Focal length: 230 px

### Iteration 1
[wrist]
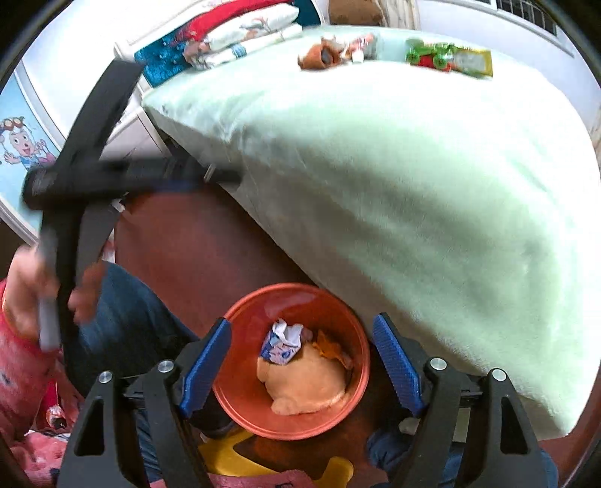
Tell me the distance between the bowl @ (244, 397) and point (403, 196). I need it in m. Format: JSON {"value_m": 0.377}
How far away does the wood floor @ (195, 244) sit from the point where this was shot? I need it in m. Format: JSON {"value_m": 0.871}
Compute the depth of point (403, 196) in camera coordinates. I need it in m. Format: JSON {"value_m": 0.121}

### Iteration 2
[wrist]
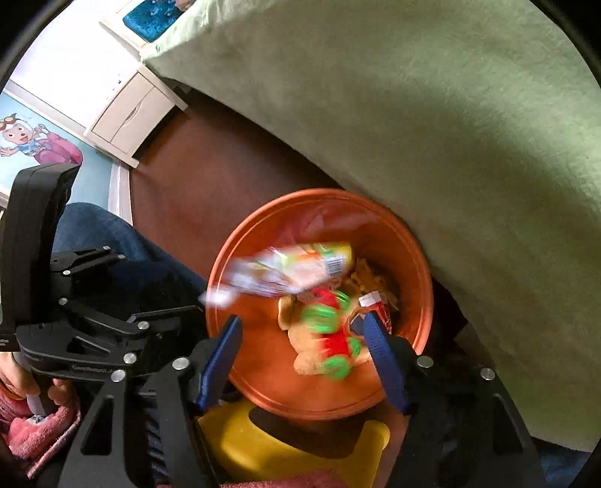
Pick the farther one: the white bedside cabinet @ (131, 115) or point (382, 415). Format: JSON {"value": "white bedside cabinet @ (131, 115)"}
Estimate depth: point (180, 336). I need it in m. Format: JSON {"value_m": 0.122}
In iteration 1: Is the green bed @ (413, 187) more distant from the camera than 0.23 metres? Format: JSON {"value": false}
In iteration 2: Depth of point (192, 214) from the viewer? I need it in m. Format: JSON {"value_m": 0.759}
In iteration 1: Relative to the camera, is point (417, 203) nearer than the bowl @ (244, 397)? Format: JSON {"value": true}
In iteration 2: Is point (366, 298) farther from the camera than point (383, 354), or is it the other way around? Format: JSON {"value": "point (366, 298)"}
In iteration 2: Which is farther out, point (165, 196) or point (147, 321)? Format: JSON {"value": "point (165, 196)"}
